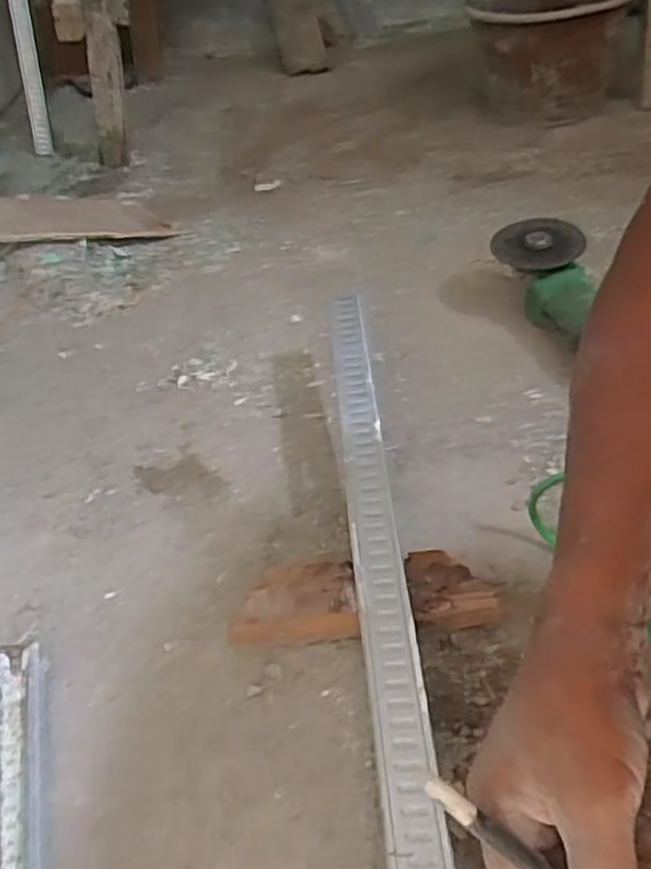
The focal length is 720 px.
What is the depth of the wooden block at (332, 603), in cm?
55.3
